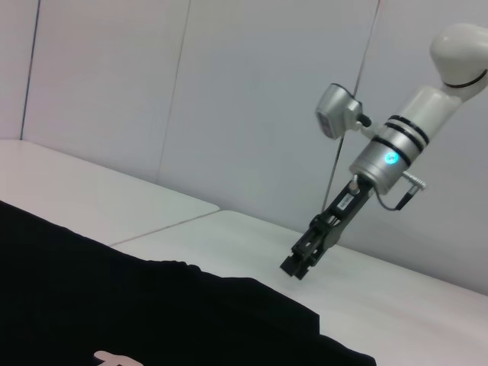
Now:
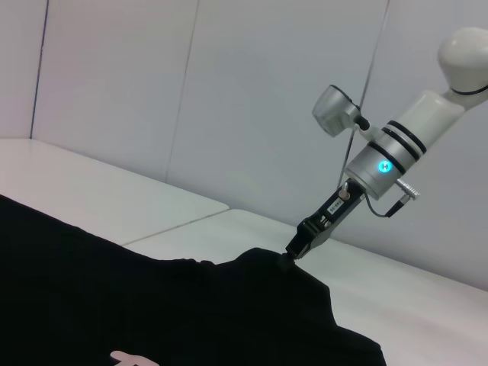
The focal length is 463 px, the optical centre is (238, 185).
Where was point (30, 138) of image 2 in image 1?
[21, 139]
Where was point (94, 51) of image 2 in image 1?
[85, 52]
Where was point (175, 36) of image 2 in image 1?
[166, 37]
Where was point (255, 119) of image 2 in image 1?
[247, 120]
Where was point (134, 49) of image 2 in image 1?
[125, 50]
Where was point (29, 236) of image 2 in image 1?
[15, 237]
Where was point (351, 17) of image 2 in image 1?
[342, 18]
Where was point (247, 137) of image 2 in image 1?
[238, 138]
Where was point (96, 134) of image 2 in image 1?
[87, 135]
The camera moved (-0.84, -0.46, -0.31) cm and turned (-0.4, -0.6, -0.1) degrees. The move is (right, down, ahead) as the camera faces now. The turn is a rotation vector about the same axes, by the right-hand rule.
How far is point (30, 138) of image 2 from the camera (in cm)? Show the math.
Same point in image 1: (21, 139)
Lens distortion: small
Corrected for the turn = (21, 139) rotated by (0.4, 0.6, 0.1) degrees = (27, 136)
Parallax in x = 27 − 30 = -3 px, too small to triangulate
Depth ≈ 113.5 cm
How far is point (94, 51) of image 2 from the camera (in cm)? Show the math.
Same point in image 1: (85, 52)
Lens distortion: small
Corrected for the turn = (85, 52) rotated by (0.4, 0.6, 0.1) degrees = (90, 49)
Parallax in x = 90 − 94 = -4 px, too small to triangulate
Depth ≈ 104.6 cm
